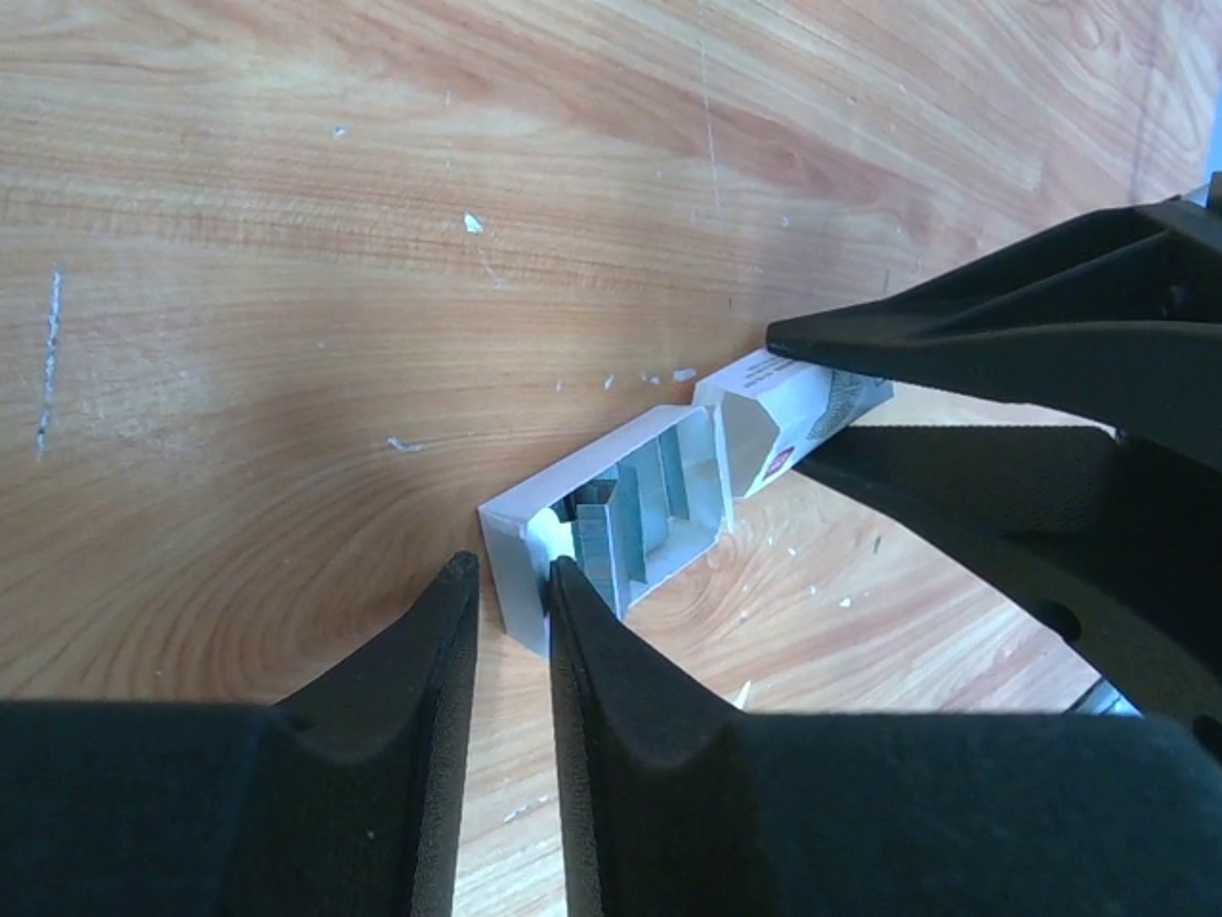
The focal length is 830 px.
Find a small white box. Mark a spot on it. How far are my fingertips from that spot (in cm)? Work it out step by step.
Where the fingertips would meet: pixel (508, 569), depth ≈ 14.9 cm
Small white box: pixel (781, 402), depth ≈ 17.9 cm
Forward = object depth − fingertip depth = 17.9 − 14.9 = 3.0 cm
Right of the fingertips ≈ 5.9 cm
Down from the fingertips ≈ -3.2 cm
Distance = √(forward² + right² + down²) = √(3.0² + 5.9² + (-3.2)²) = 7.4 cm
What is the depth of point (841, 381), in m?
0.194
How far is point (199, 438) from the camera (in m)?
0.116
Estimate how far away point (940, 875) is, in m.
0.030
